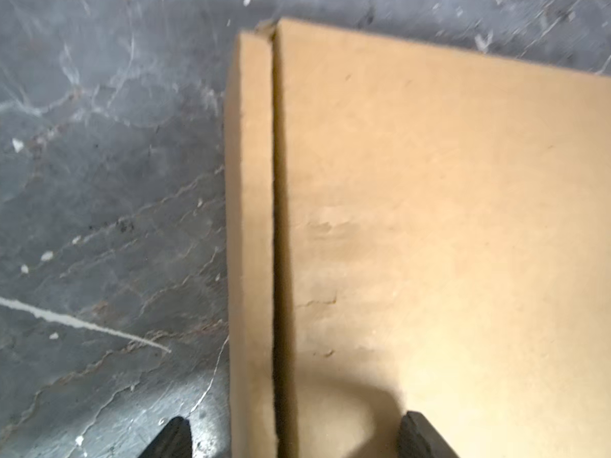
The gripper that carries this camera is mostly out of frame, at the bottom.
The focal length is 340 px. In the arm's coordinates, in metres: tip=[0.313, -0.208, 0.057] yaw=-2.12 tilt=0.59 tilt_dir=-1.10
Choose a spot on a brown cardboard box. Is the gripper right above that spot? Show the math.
Brown cardboard box: pixel (517, 272)
Going straight down, the gripper lands at: (291, 441)
Error right in the image ≈ 0.077 m
Error up in the image ≈ 0.043 m
Image right, in the arm's axes = (cos(yaw), sin(yaw)) = (cos(-2.12), sin(-2.12)) = (-0.522, -0.853)
Image up, in the arm's axes = (-sin(yaw), cos(yaw)) = (0.853, -0.522)
Move = error right · image right + error up · image up = 0.077 · (-0.522, -0.853) + 0.043 · (0.853, -0.522) = (-0.004, -0.088) m
Goal = tip + move = (0.313, -0.208) + (-0.004, -0.088) = (0.309, -0.296) m
Distance to move = √((-0.004)² + (-0.088)²) = 0.088 m
Lined up (within 0.02 m)? 0.088 ≥ 0.02, so no
